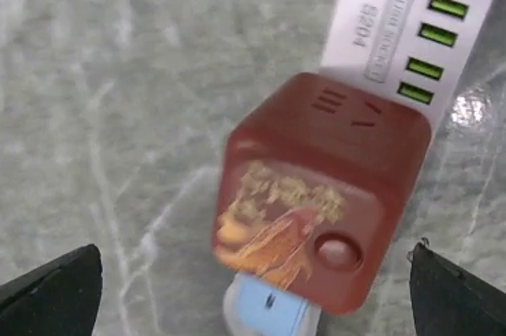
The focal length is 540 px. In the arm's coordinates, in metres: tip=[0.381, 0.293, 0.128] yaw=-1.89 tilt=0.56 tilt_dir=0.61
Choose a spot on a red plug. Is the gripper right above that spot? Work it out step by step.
Red plug: at (323, 163)
Going straight down, the gripper lands at: (287, 221)
Gap right in the picture ≈ 0.009 m
Gap up in the picture ≈ 0.021 m
Picture right, in the arm's axes = (cos(yaw), sin(yaw)) = (cos(-1.89), sin(-1.89)) = (-0.314, -0.949)
Picture up, in the arm's axes = (-sin(yaw), cos(yaw)) = (0.949, -0.314)
Move = gap right × picture right + gap up × picture up = 0.009 × (-0.314, -0.949) + 0.021 × (0.949, -0.314) = (0.017, -0.015) m
Target = tip + move = (0.381, 0.293) + (0.017, -0.015) = (0.398, 0.278) m
Distance to move = √(0.017² + (-0.015)²) = 0.023 m
Lined up (within 0.02 m)? 0.023 ≥ 0.02, so no
